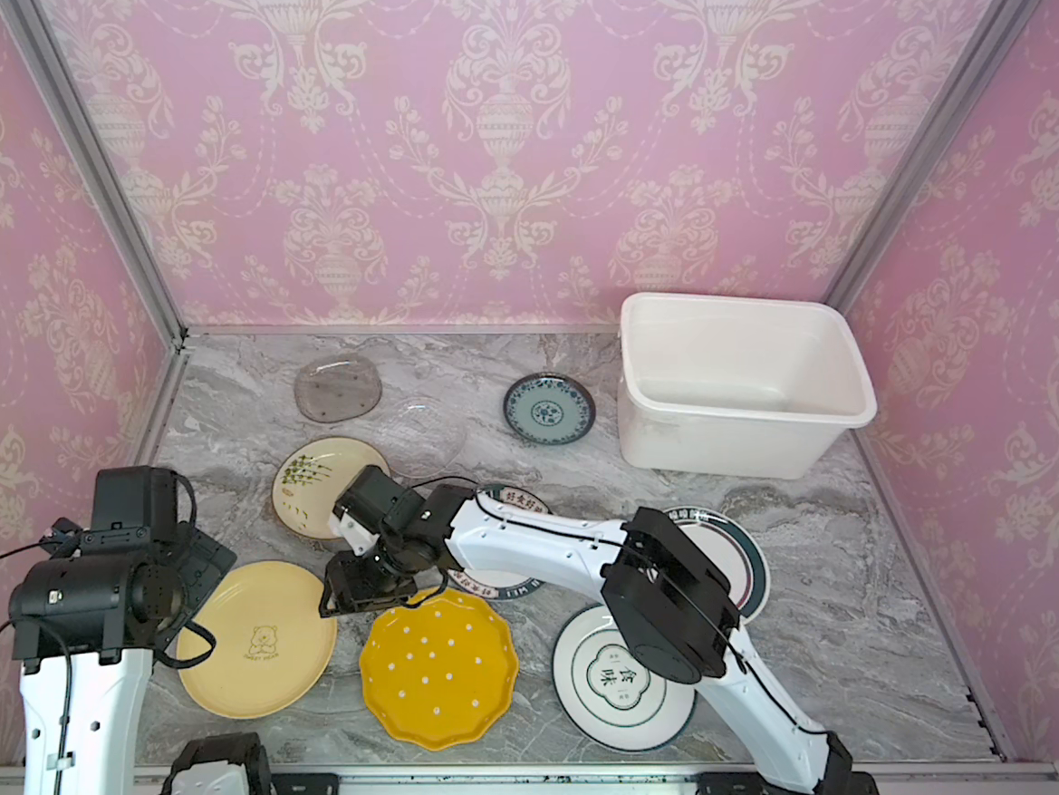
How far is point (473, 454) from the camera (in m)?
1.07
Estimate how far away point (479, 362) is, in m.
1.19
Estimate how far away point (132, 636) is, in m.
0.44
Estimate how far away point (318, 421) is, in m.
1.09
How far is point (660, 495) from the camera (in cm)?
102.1
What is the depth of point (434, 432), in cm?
109.5
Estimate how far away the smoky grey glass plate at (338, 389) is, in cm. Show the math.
Endpoints: (294, 389), (381, 389)
Real size ≈ 14.6 cm
Size in the image = 381 - 294 = 87 px
Focal length ≈ 670 px
Distance from the camera = focal length × real size / size in the image = 670 × 14.6 / 87 = 112.4 cm
